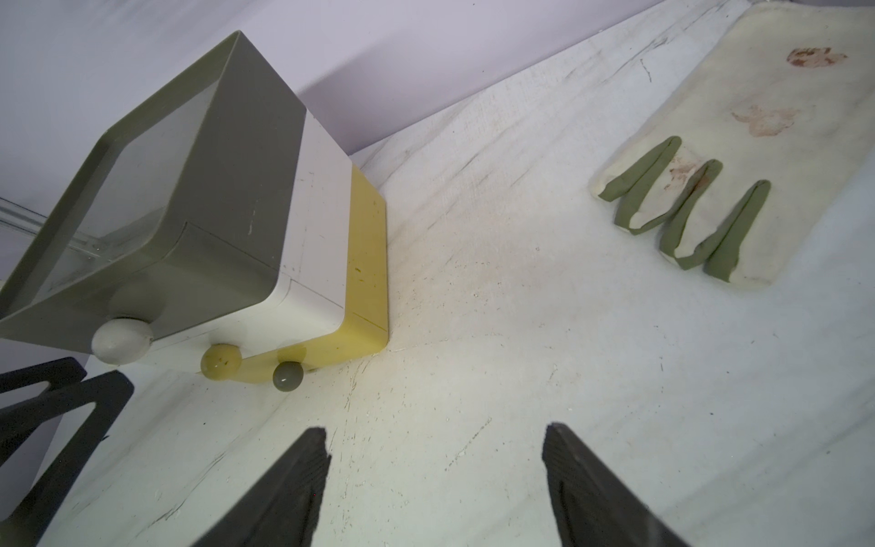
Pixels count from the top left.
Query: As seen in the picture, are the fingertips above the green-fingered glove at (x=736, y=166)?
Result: No.
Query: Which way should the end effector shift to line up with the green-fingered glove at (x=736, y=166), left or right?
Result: For the green-fingered glove at (x=736, y=166), it's right.
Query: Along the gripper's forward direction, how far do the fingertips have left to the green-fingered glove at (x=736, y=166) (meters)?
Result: Estimated 0.194 m.
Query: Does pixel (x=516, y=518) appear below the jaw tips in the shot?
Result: Yes.
